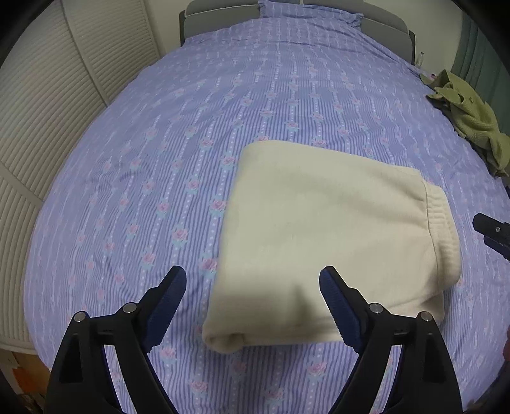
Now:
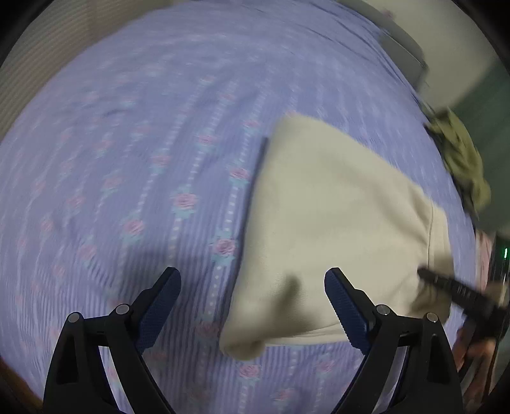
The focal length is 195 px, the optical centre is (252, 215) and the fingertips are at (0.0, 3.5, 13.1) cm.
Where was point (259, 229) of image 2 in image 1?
[225, 245]
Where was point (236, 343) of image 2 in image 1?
[215, 334]
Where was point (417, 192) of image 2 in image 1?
[402, 175]
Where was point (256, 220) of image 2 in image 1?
[225, 240]
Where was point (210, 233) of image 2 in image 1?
[197, 255]
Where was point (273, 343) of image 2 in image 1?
[256, 340]
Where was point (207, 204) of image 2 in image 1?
[195, 234]
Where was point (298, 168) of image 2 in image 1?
[255, 190]
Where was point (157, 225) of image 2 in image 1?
[163, 255]
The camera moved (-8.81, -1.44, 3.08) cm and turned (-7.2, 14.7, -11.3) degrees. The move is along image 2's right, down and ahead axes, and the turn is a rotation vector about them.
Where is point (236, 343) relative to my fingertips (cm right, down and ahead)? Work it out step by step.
Match in image 1: (215, 334)
Lens distortion: too large to triangulate
Depth by eye ≈ 13.7 cm
Right of the camera ≈ -1.3 cm
Down from the camera ≈ 10.6 cm
Offset = (right, down, depth) - fingertips = (-1.3, 10.6, 13.7) - (0.0, 3.5, 13.1) = (-1.3, 7.1, 0.6) cm
If I closed now, would that point be between the fingertips? no
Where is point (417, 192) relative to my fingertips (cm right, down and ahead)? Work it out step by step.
Match in image 1: (402, 175)
Lens distortion: too large to triangulate
Depth by eye ≈ 19.7 cm
Right of the camera ≈ 22.8 cm
Down from the camera ≈ -3.2 cm
Offset = (right, down, depth) - fingertips = (22.8, -3.2, 19.7) - (0.0, 3.5, 13.1) = (22.8, -6.7, 6.6) cm
If I closed now, would that point be between the fingertips? no
